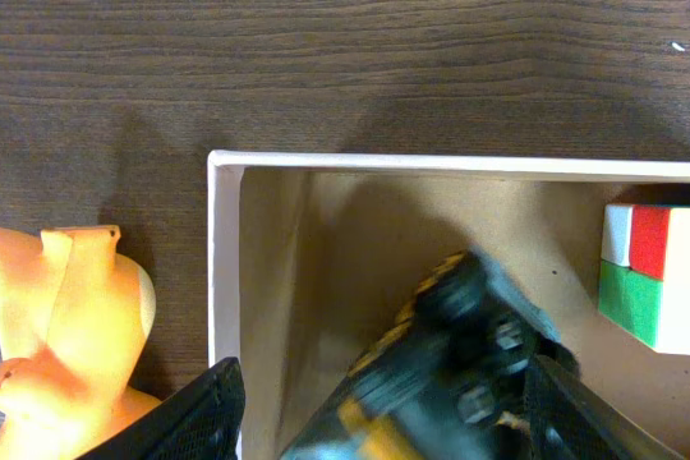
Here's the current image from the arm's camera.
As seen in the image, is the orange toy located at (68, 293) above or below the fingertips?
Above
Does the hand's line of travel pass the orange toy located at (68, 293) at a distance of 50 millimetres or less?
No
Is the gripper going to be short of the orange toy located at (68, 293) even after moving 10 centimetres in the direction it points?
No
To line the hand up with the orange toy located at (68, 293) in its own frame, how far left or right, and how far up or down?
122 millimetres to the left; 21 millimetres down
